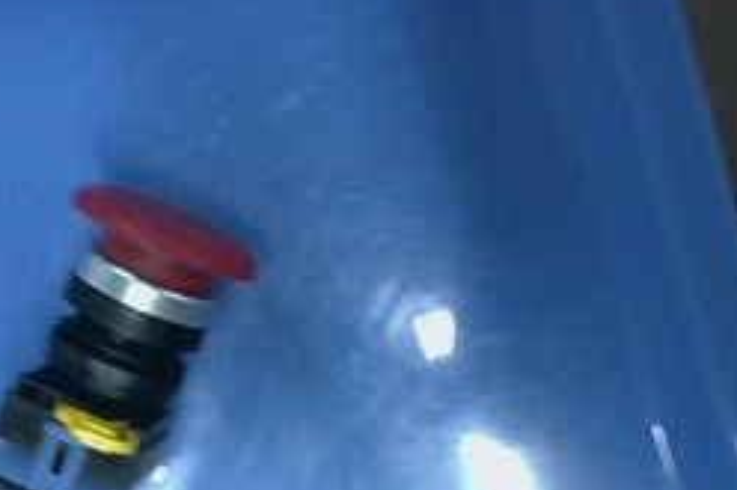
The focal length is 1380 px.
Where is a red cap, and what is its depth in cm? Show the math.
Pixel: (164, 247)
Edges: (79, 203), (228, 278)
Size in pixels = sqrt((228 - 79)^2 + (278 - 203)^2) = 167 px
Physical size ≈ 3.2 cm
Depth = focal length * physical size / size in pixels = 1380 * 3.2 / 167 = 26.4 cm
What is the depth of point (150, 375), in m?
0.276
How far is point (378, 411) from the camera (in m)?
0.302
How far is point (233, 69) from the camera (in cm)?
28.9
